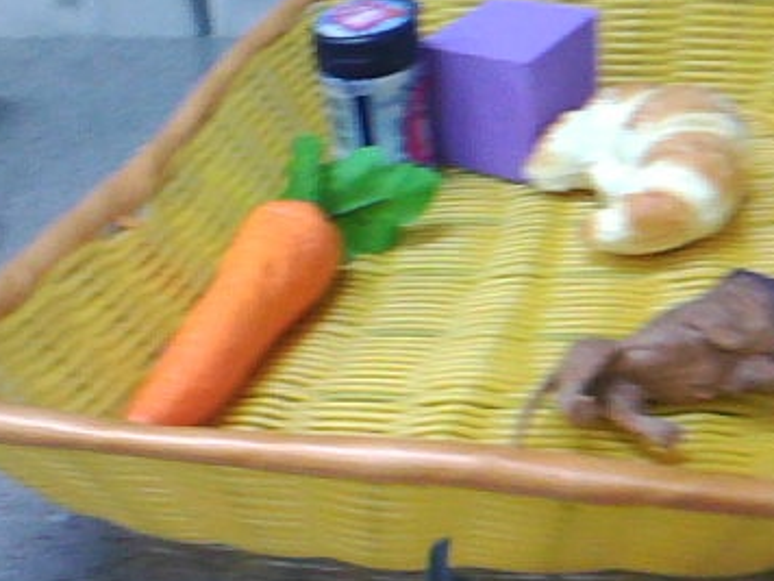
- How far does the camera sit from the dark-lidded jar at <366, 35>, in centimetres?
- It's about 44.5cm away.
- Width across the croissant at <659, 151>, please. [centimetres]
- Roughly 9.6cm.
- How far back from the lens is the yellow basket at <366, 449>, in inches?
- That's 9.5in.
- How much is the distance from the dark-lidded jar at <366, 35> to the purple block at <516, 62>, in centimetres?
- Close to 6.5cm.
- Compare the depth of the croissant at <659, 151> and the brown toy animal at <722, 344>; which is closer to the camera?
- That would be the brown toy animal.
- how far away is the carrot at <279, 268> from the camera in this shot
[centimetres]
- Maybe 39.0cm.
